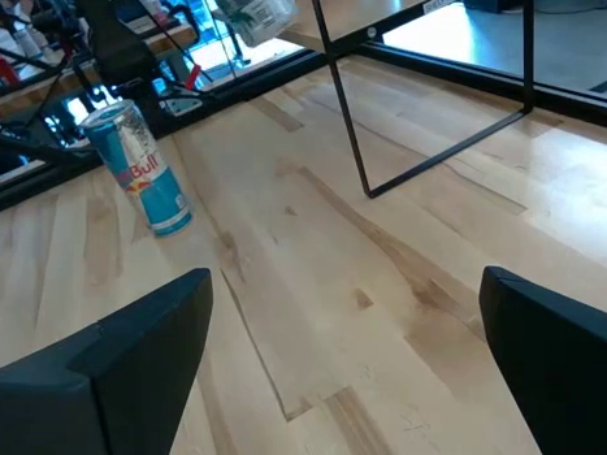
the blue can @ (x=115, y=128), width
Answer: 2.0 inches
